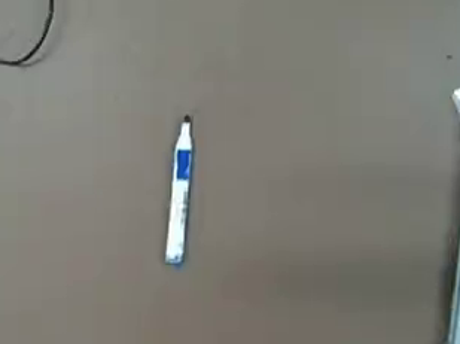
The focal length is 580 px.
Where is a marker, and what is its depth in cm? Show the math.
Position in the image: (183, 146)
Opposite edges: (174, 264), (186, 116)
Size in the image = sqrt((186 - 174)^2 + (264 - 116)^2) = 148 px
Real size: about 13.8 cm
Depth = focal length * real size / size in the image = 580 * 13.8 / 148 = 54.1 cm
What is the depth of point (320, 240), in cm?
54.0
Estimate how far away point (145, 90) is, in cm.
52.6
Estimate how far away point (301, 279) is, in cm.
54.7
